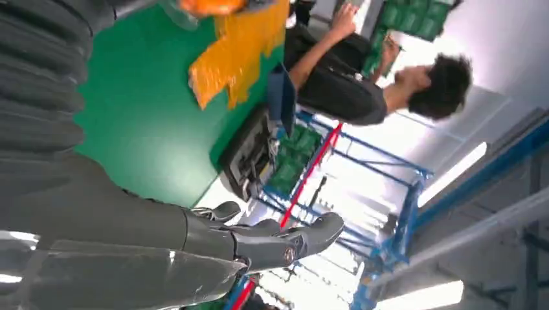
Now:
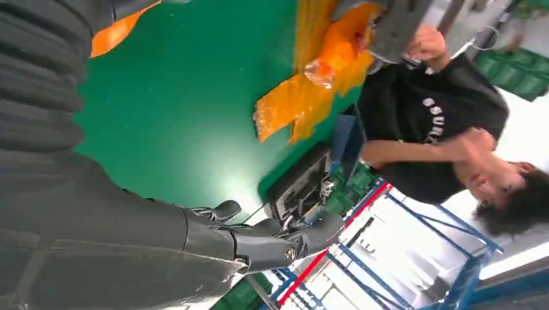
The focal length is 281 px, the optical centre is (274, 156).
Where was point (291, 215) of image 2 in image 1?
[247, 178]
